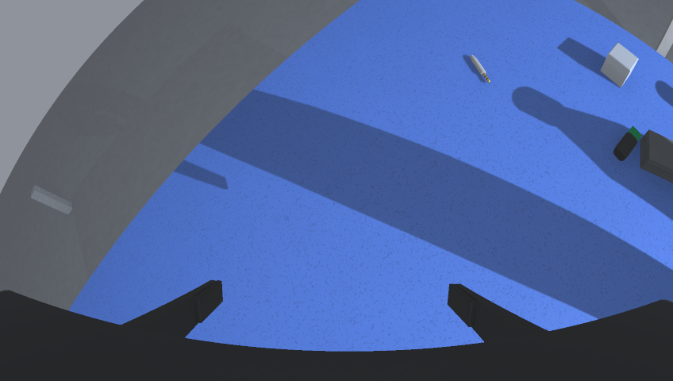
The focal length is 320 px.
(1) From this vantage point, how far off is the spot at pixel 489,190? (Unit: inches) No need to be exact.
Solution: I'd estimate 11 in.
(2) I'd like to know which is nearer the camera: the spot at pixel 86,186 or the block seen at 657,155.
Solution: It's the block seen at 657,155.
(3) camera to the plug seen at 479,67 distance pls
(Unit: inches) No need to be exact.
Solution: That's 13 in.
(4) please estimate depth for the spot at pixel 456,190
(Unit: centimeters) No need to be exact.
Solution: 29 cm, roughly.
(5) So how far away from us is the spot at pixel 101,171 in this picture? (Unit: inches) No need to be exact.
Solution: 74 in, roughly.
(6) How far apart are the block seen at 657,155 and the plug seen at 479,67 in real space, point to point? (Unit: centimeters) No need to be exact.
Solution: My estimate is 22 cm.
